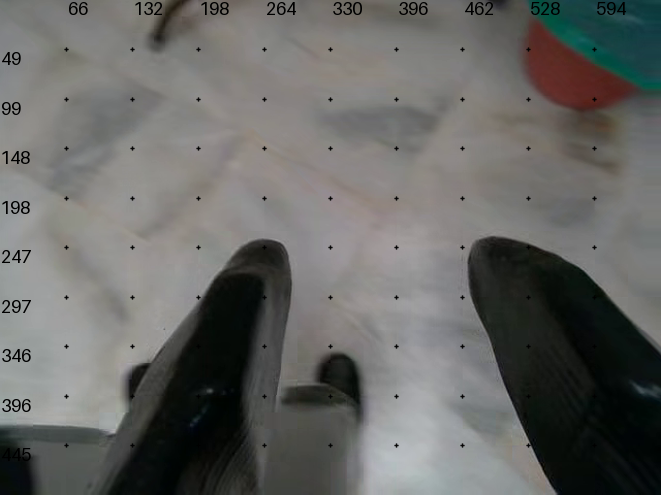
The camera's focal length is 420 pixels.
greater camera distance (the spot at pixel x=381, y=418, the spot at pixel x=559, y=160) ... The spot at pixel x=559, y=160.
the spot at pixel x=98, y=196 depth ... 762 mm.
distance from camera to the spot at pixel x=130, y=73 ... 813 mm.
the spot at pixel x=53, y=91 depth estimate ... 819 mm.
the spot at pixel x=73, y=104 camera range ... 809 mm.
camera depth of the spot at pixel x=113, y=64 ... 820 mm.
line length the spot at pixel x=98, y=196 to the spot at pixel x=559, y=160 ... 859 mm.
